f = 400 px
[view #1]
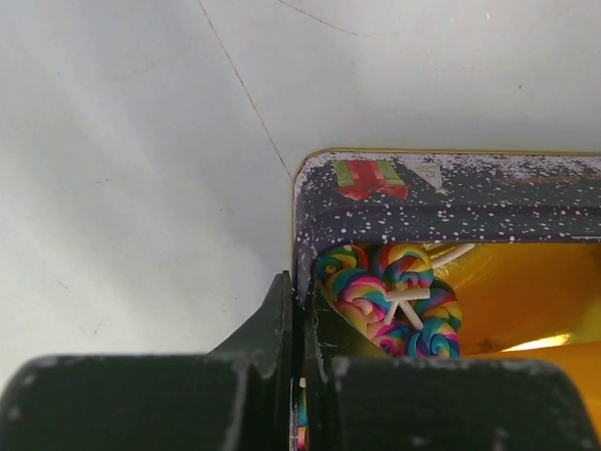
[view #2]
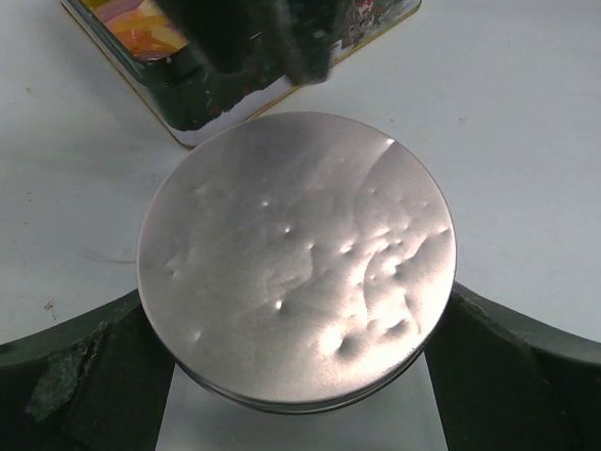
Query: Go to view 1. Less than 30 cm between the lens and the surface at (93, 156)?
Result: yes
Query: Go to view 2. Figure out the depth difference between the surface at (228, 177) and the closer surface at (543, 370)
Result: 3.9 cm
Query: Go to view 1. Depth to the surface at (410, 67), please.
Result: 12.1 cm
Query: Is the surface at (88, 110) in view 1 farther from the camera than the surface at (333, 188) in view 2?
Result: yes
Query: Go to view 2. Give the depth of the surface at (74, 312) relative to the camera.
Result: 16.9 cm
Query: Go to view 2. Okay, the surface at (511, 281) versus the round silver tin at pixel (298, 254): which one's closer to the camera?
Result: the round silver tin at pixel (298, 254)
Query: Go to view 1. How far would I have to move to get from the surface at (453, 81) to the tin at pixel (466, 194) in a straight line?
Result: 4.0 cm
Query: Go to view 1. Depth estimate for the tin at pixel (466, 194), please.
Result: 10.6 cm
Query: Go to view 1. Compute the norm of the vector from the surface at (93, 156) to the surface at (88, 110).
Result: 1.6 cm
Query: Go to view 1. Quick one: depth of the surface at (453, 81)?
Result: 12.4 cm
